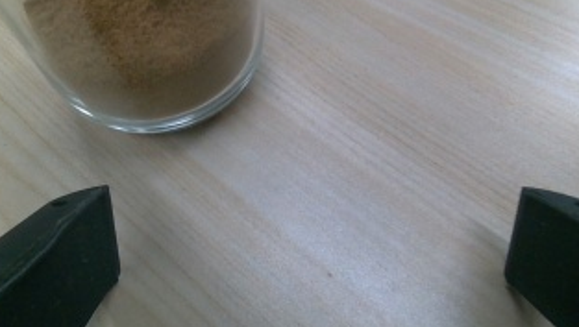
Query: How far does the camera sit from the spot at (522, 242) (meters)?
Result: ~0.069 m
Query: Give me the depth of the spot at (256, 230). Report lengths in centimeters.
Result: ~8.3 cm
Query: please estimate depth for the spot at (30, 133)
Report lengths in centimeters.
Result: ~9.4 cm
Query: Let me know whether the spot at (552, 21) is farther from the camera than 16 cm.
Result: no
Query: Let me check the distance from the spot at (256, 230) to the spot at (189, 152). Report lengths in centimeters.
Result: ~2.5 cm
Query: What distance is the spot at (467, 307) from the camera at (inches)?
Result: ~3.0 in
